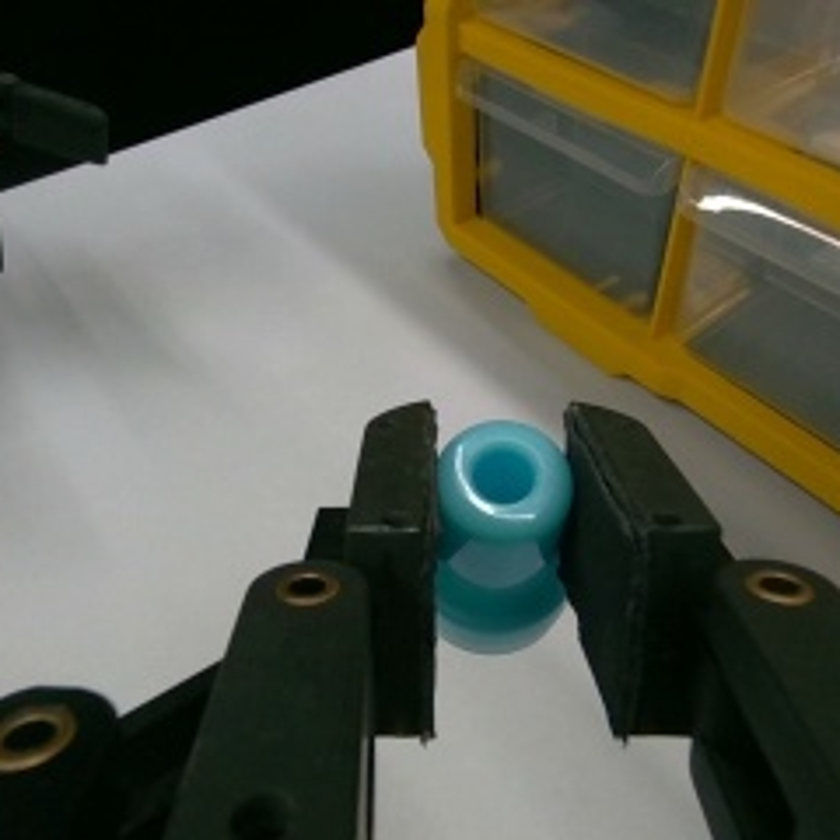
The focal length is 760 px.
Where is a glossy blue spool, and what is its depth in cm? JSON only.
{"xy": [502, 463], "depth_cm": 9.7}
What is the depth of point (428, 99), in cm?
34.5
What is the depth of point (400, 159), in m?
0.478
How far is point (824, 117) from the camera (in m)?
0.216
